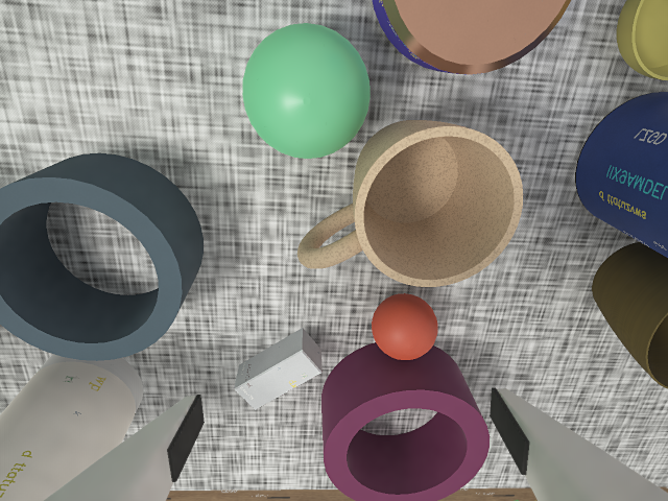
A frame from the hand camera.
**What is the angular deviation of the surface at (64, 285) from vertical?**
0 deg.

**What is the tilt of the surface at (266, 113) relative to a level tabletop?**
38 deg.

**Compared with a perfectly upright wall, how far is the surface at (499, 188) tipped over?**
4 deg.

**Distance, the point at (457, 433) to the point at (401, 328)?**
10.0 cm.

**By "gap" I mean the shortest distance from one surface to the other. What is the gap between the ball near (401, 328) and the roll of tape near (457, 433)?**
0.4 cm.

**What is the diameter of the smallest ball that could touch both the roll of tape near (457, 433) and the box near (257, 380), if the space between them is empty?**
1.7 cm.

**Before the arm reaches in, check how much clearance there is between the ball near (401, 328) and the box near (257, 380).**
3.9 cm.

